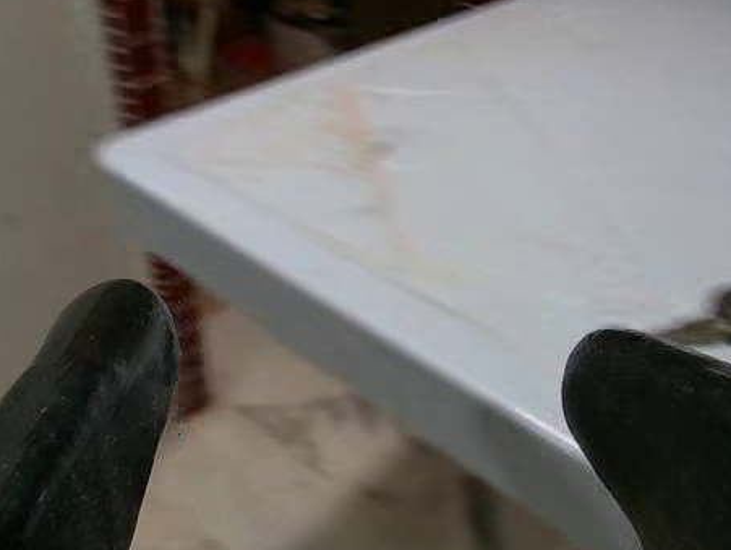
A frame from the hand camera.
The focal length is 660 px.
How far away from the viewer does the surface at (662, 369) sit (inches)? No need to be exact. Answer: Approximately 3 inches.
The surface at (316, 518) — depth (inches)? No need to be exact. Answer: Somewhere near 36 inches.
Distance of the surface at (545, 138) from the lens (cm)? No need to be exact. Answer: 39 centimeters, roughly.
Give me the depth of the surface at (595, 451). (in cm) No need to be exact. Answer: It's 10 centimeters away.
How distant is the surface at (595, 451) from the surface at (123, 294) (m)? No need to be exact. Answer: roughly 0.07 meters
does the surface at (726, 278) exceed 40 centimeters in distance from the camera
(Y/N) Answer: N
